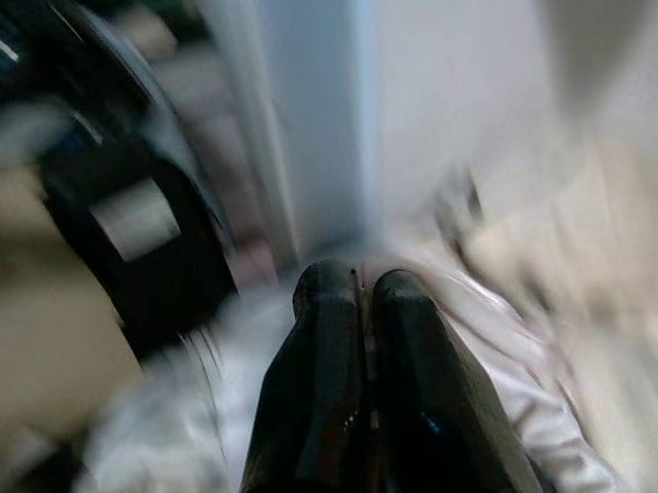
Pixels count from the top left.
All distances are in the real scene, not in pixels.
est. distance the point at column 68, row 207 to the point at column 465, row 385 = 0.39 metres
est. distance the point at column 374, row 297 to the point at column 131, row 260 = 0.37 metres
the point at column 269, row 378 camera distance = 0.07 metres
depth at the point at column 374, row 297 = 0.08 metres
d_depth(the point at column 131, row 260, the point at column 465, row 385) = 0.34 metres
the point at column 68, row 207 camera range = 0.36 metres
